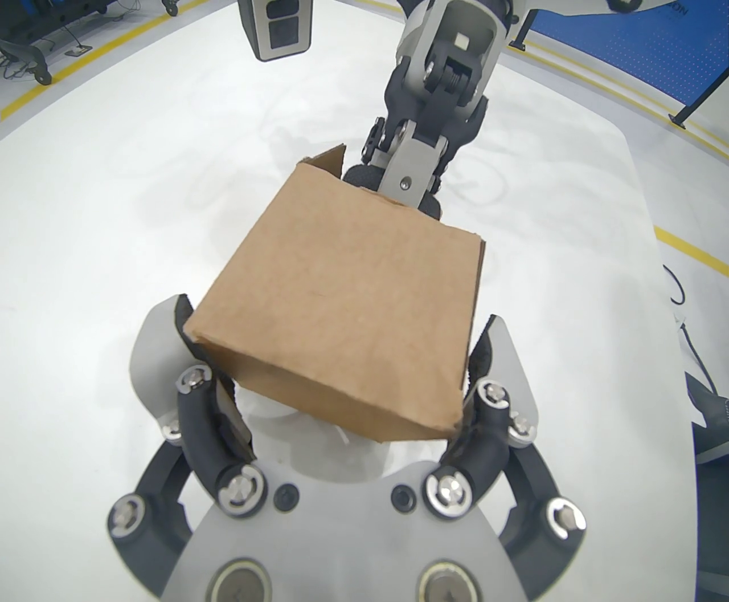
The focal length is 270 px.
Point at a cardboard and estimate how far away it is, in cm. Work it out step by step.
Position in the image: (340, 310)
Opposite edges: (247, 235), (463, 380)
Size in pixels = sqrt((463 - 247)**2 + (380 - 235)**2) = 260 px
Actual size ~ 9.1 cm
Distance from the camera = focal length * actual size / size in pixels = 270 * 9.1 / 260 = 9.4 cm
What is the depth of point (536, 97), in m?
0.362
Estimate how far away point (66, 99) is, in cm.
21.7
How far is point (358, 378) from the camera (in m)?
0.081
